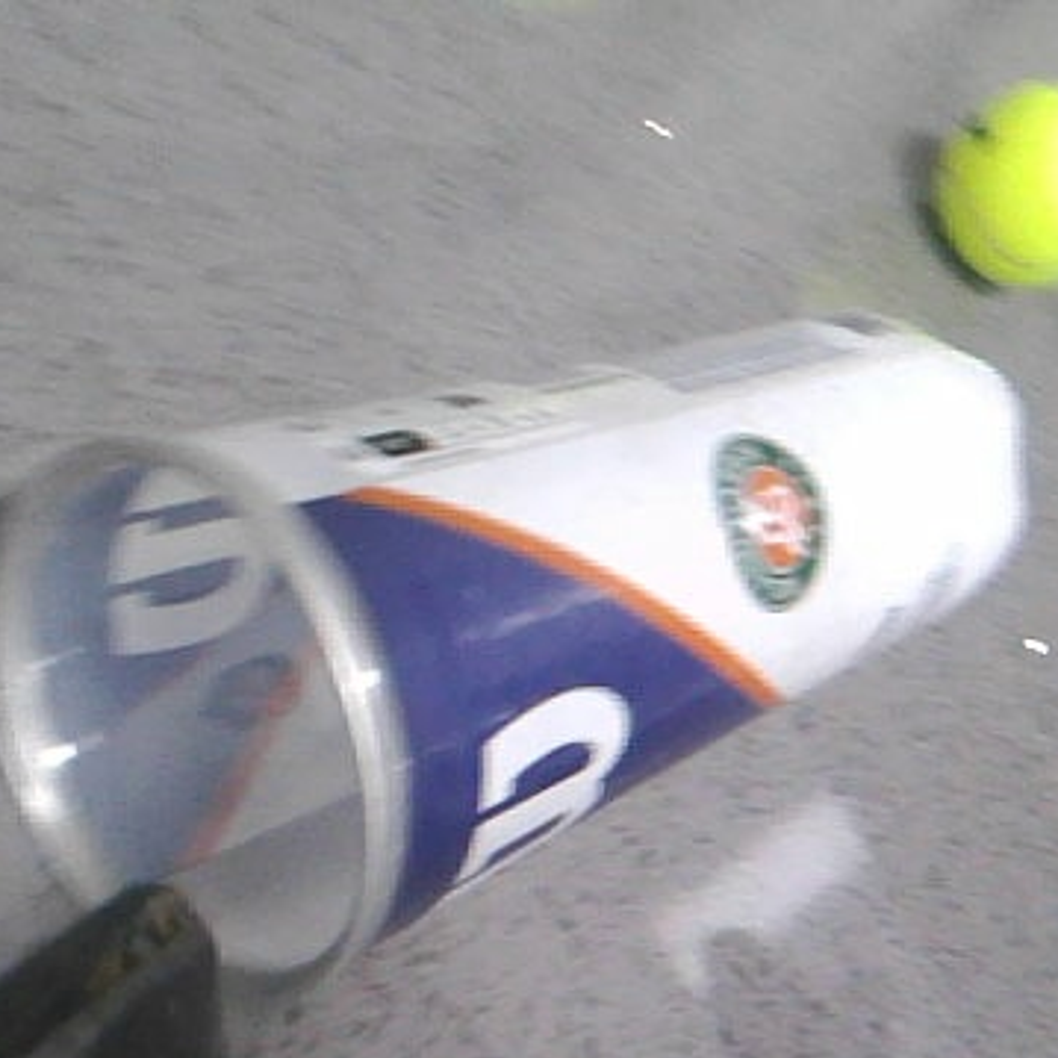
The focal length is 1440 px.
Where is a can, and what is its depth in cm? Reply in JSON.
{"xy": [425, 640], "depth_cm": 17.3}
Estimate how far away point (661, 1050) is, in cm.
27.3
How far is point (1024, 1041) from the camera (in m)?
0.35
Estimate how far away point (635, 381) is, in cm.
23.9
